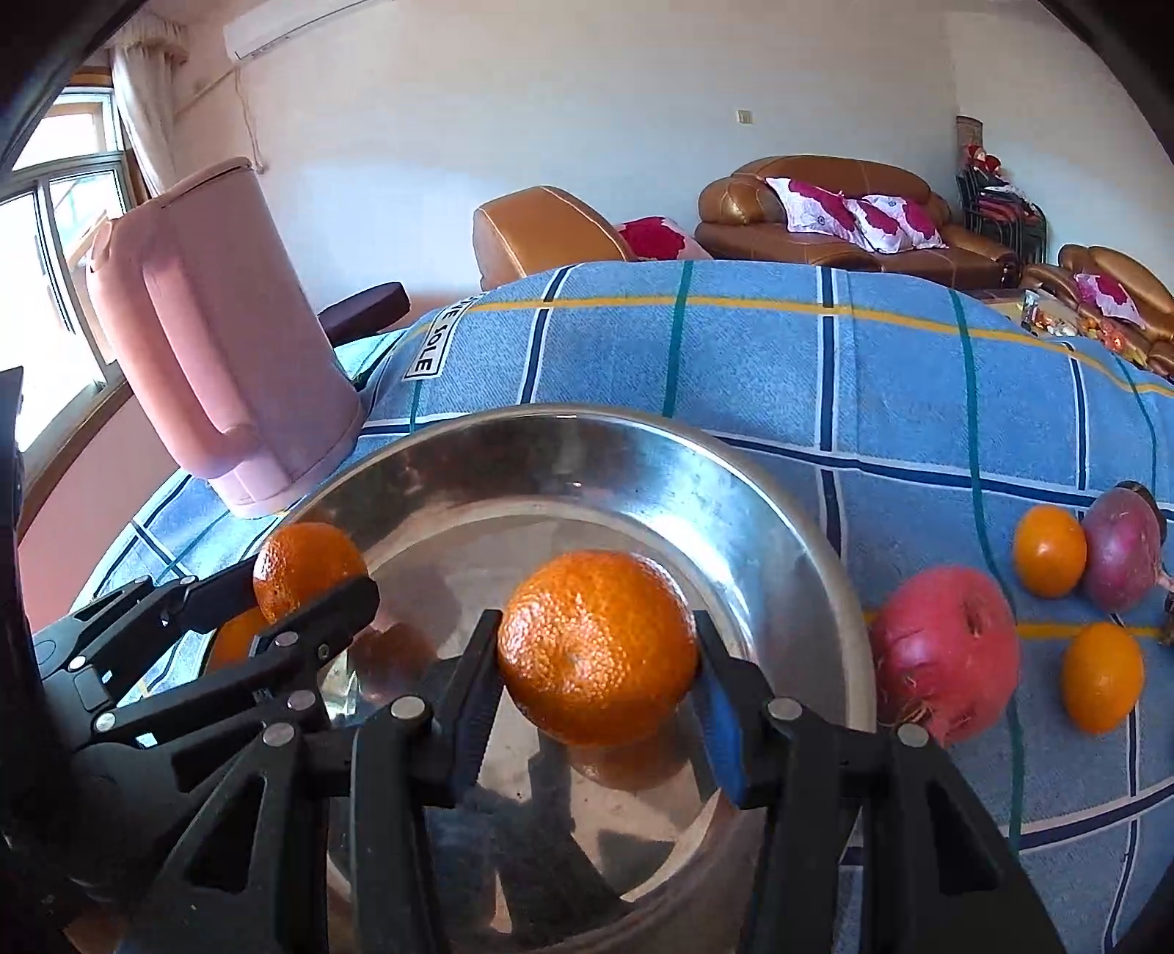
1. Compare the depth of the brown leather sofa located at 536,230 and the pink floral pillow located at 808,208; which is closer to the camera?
The brown leather sofa
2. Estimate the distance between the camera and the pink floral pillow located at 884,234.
~160.4 cm
